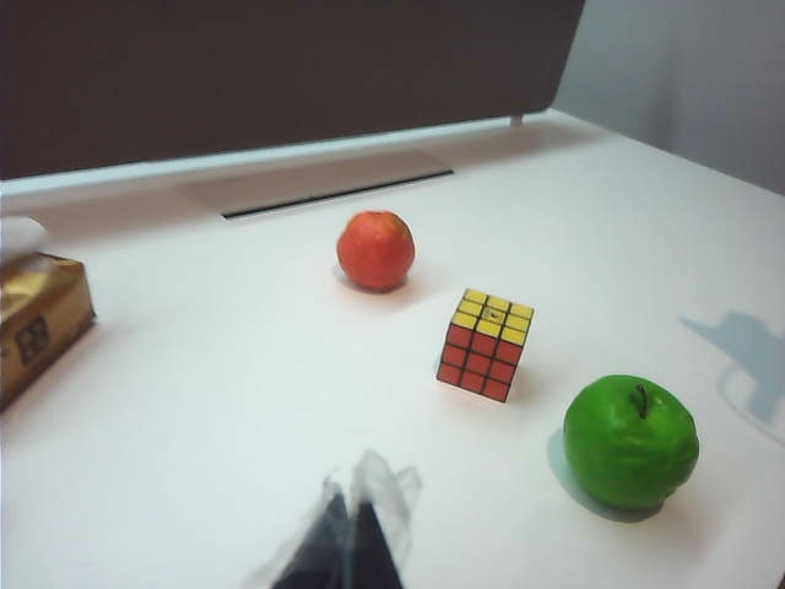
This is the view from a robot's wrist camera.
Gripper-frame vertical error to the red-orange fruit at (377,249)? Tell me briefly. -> Go 12.6 cm down.
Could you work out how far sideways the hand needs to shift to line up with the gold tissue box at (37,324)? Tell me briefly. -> Just about 23.5 cm to the left.
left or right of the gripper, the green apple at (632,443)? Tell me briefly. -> Going by the photo, right.
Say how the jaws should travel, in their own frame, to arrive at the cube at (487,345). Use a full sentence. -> It's 6.9 cm to the right, 15.2 cm down and 27.8 cm forward.
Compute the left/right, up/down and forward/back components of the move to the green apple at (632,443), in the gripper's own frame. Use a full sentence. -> Move 14.2 cm to the right, 15.6 cm down and 18.3 cm forward.
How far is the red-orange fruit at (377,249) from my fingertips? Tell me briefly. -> approx 41.3 cm
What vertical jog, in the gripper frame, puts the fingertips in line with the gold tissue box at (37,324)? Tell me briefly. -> It's 11.7 cm down in the gripper's frame.
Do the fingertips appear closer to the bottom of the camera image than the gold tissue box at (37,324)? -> Yep.
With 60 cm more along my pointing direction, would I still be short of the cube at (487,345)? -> Nope
